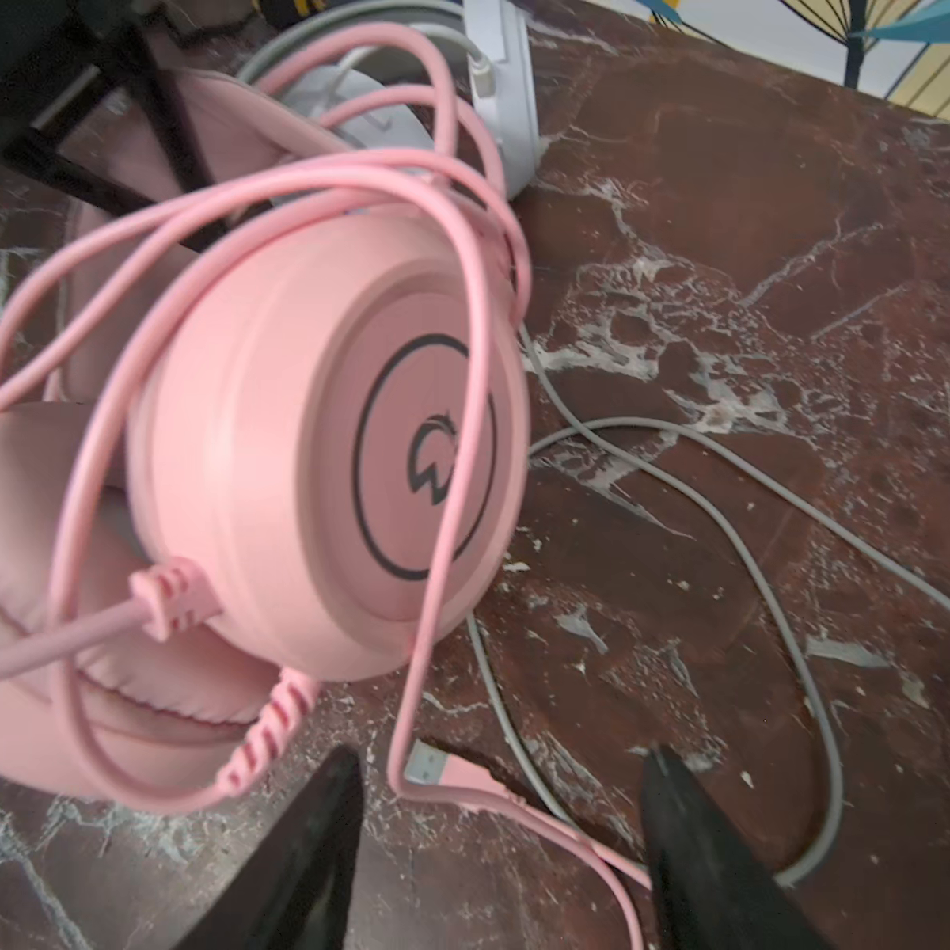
Pointing the fingers straight at the pink headset calls for a shift of 0.035 metres to the left and 0.043 metres up.
Only counting the approach direction, the pink headset is forward of the fingertip plane by 0.013 metres.
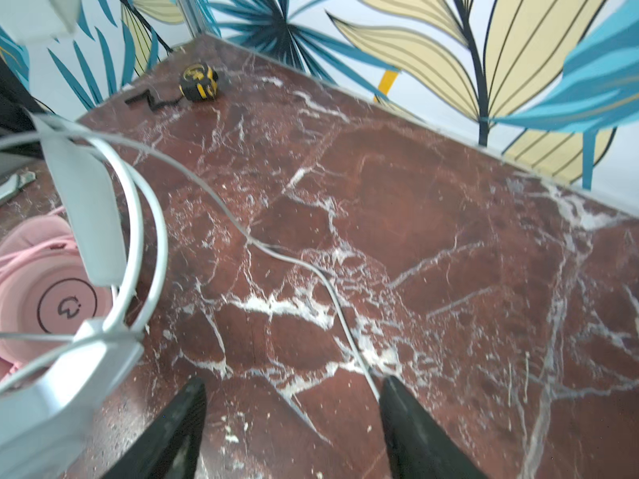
Only counting the approach direction, the pink headphones are forward of the fingertip plane by 0.127 metres.
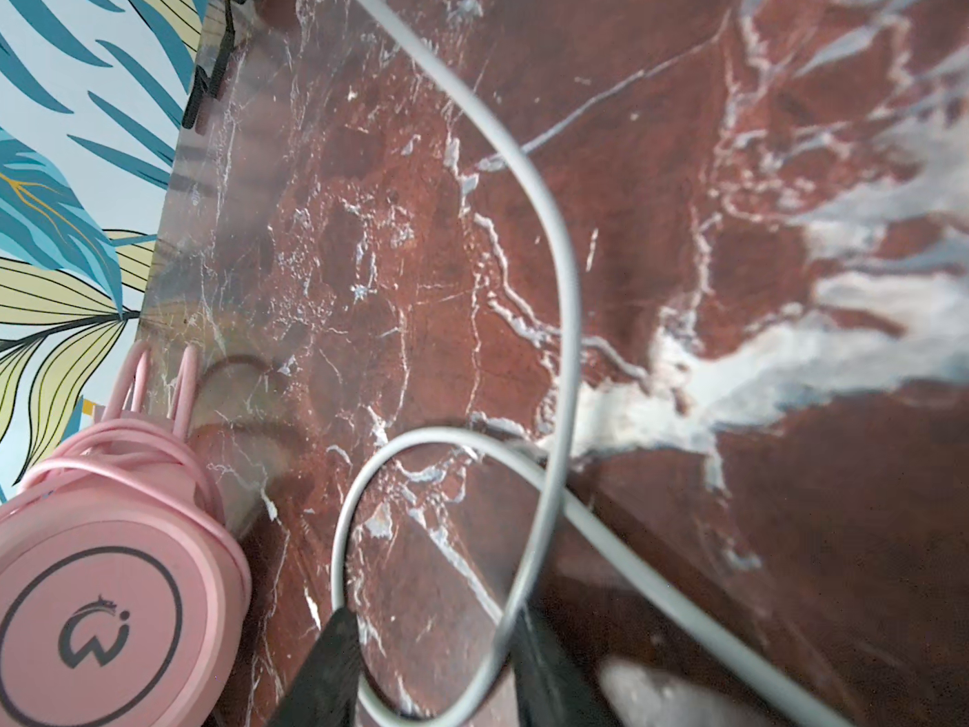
Only counting the approach direction, the pink headphones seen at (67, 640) are forward of the fingertip plane by 0.039 metres.
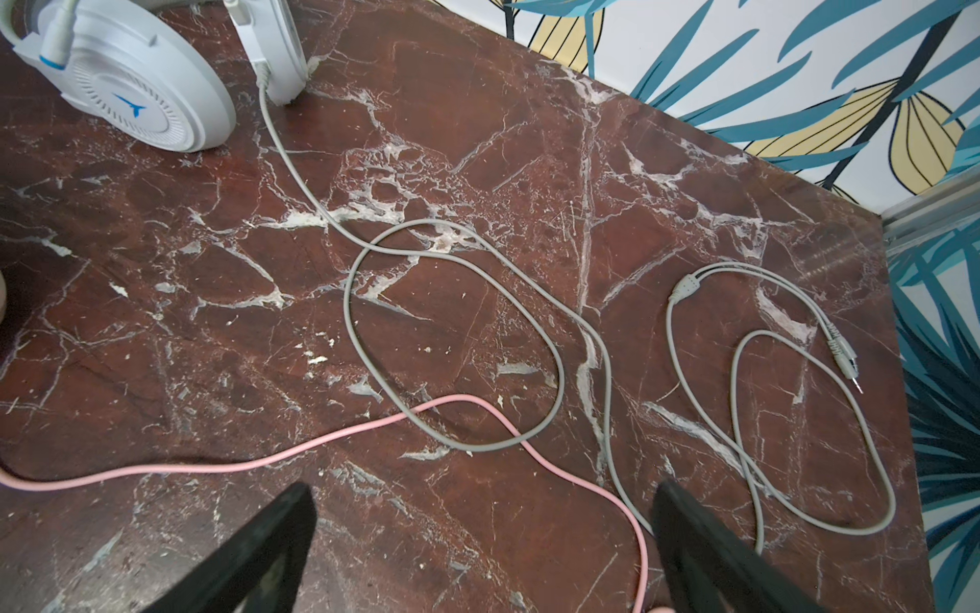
Only counting the approach direction, the white headphones are forward of the fingertip plane by 0.184 metres.
